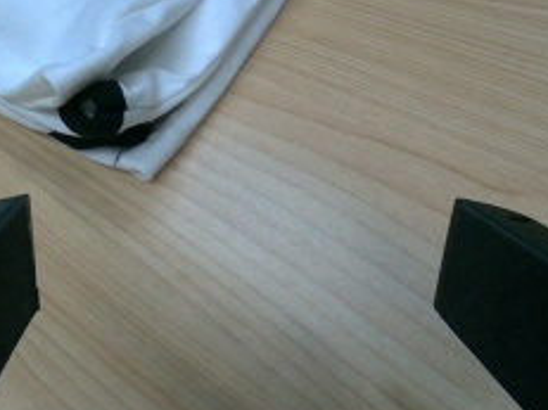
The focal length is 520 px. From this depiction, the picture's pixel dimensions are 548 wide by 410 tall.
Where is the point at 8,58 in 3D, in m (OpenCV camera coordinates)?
(-0.092, -0.051, 0.165)

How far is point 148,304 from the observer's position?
138 millimetres

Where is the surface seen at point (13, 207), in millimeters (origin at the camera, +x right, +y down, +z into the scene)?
(-45, 0, 84)

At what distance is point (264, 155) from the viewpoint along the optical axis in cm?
16.5

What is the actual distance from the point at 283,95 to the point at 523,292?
0.11 metres

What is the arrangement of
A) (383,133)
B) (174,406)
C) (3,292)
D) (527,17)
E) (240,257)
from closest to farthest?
1. (3,292)
2. (174,406)
3. (240,257)
4. (383,133)
5. (527,17)

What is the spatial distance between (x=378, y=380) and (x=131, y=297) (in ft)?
0.22

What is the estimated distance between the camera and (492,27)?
196 mm

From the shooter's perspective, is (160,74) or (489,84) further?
(489,84)

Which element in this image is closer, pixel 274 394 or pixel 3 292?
pixel 3 292

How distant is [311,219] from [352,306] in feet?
0.09

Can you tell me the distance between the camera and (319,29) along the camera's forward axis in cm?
19.9

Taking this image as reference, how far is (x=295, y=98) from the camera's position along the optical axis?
0.18 meters

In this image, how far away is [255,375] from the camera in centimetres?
12.9

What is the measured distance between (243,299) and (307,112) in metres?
0.07

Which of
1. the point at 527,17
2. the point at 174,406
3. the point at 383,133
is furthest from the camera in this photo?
the point at 527,17

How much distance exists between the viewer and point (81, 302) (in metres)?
0.14

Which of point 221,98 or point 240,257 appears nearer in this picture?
point 240,257

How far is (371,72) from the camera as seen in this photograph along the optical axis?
18.5cm

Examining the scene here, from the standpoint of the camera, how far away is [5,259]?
7.9 centimetres

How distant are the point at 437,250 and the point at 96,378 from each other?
96 mm

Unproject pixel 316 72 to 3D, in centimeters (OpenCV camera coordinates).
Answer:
(1.4, -4.7, 18.6)

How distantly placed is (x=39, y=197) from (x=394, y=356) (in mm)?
115
